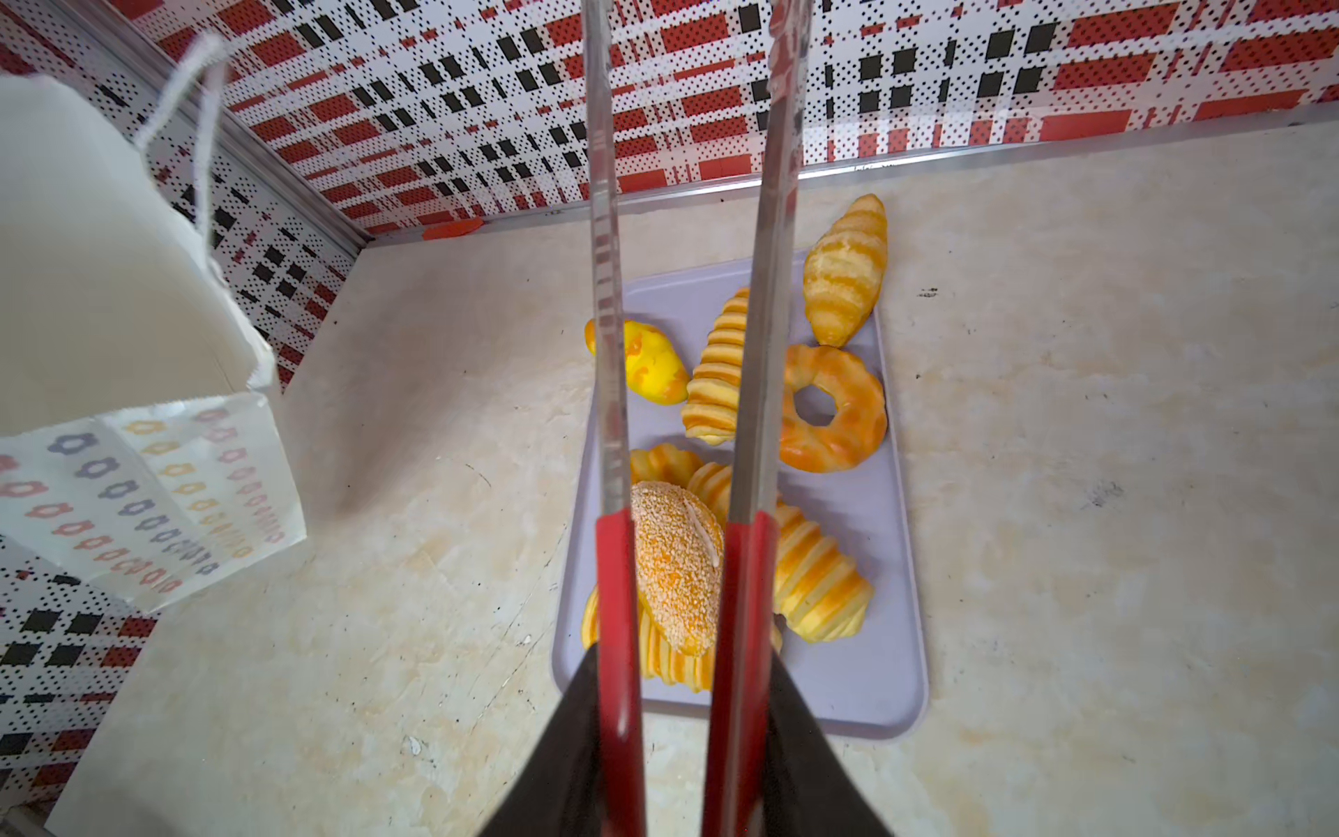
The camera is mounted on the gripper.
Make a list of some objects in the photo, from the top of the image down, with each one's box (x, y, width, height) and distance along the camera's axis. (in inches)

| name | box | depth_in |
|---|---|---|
| croissant | [803, 195, 85, 152] | 15.2 |
| purple tray | [552, 252, 377, 487] | 11.9 |
| croissant | [681, 287, 68, 159] | 15.2 |
| yellow bread | [584, 319, 105, 86] | 16.7 |
| croissant | [688, 462, 185, 180] | 11.3 |
| striped bread roll | [686, 462, 46, 65] | 13.7 |
| sesame bread bun | [631, 481, 93, 176] | 11.4 |
| yellow bread | [582, 589, 200, 103] | 12.5 |

